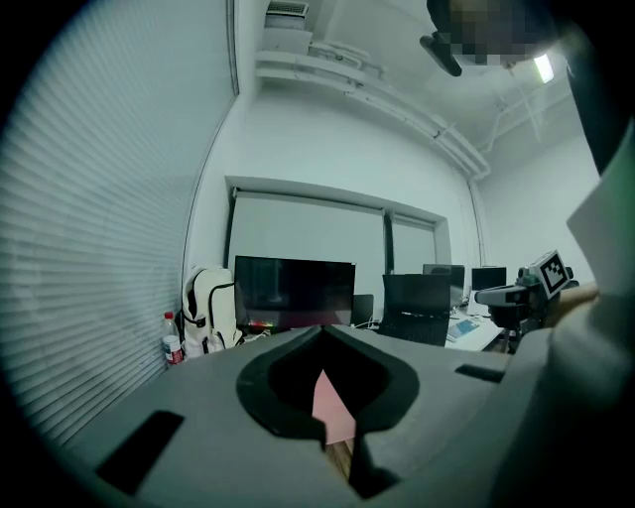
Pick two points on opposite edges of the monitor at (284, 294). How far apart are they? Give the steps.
Real size ~ 59.5 cm
Opposite edges: (238, 291), (353, 299)
Apparent size = sqrt((353 - 238)**2 + (299 - 291)**2) = 115 px
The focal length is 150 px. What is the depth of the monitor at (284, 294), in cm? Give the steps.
Depth = focal length * real size / apparent size = 150 * 59.5 / 115 = 77.6 cm
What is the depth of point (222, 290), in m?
0.558
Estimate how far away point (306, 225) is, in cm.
113.8
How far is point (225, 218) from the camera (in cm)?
100.9
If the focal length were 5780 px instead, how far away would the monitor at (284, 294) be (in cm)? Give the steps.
Depth = focal length * real size / apparent size = 5780 * 59.5 / 115 = 2990.5 cm
